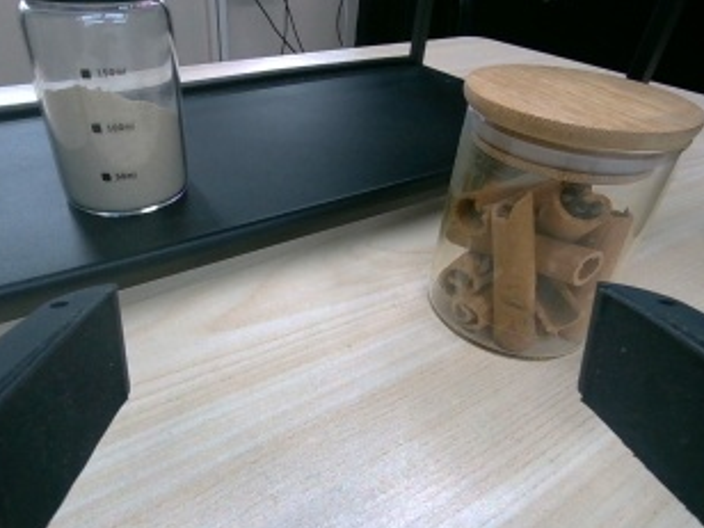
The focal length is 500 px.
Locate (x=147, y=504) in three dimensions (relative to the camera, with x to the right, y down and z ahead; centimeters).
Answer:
(-5.2, 6.1, 12.0)

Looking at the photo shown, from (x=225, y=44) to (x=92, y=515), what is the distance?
150.7 cm

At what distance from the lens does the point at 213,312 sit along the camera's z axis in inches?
7.11

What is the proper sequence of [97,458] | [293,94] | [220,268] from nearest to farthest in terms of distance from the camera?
[97,458] → [220,268] → [293,94]

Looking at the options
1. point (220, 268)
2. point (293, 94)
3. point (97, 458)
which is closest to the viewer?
point (97, 458)

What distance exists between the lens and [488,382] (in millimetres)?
167

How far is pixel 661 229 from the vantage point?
0.26 m

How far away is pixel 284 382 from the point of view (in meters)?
0.16

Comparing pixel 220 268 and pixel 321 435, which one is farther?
pixel 220 268

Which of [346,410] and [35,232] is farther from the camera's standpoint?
[35,232]

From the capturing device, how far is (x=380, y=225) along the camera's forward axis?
0.801 feet

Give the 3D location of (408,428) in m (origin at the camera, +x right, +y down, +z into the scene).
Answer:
(0.016, 0.049, 0.148)

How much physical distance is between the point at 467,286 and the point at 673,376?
10.3cm

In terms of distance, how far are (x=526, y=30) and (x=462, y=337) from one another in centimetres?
120.4

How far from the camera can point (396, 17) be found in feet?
4.51

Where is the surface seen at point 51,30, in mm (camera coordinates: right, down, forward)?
(-105, -82, 165)

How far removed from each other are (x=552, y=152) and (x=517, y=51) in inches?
19.71

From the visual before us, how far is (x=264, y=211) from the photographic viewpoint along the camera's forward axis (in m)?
0.22

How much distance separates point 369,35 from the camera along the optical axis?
1420 millimetres

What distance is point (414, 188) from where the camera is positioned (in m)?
0.25

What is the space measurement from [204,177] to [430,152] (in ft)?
0.42

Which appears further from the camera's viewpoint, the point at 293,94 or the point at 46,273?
the point at 293,94

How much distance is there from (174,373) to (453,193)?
11.1 cm
